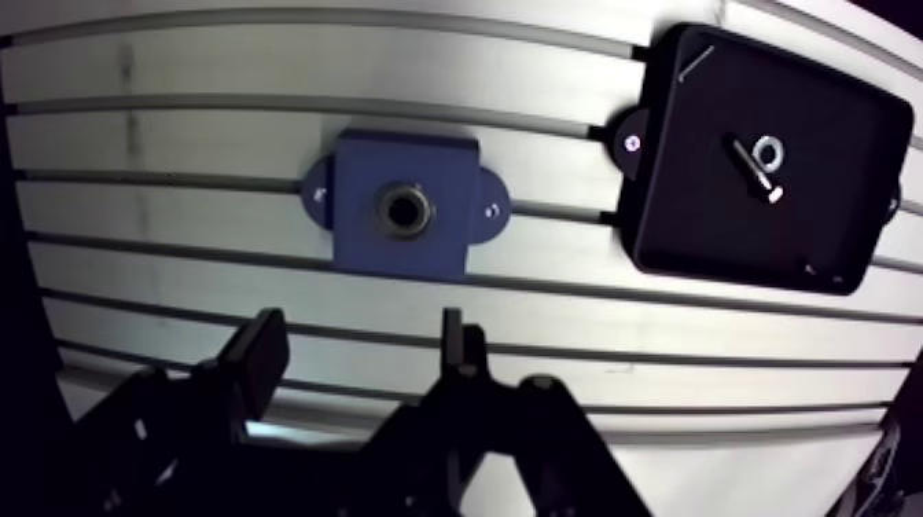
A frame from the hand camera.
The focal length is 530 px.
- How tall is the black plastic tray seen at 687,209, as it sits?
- 21 mm
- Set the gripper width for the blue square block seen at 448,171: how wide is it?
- 74 mm
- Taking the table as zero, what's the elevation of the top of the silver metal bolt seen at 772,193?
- 21 mm
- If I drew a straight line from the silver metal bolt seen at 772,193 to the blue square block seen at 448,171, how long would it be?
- 195 mm
